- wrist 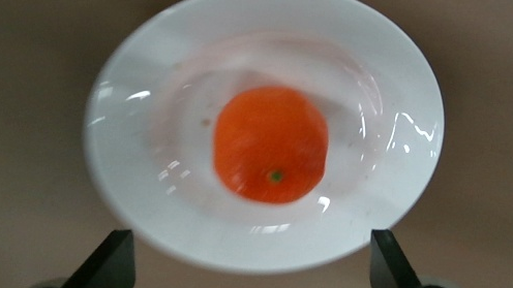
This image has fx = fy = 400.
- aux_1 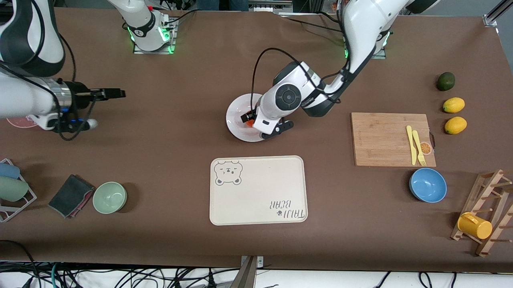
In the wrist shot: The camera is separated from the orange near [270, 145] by 229 mm.
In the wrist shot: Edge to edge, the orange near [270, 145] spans 69 mm.
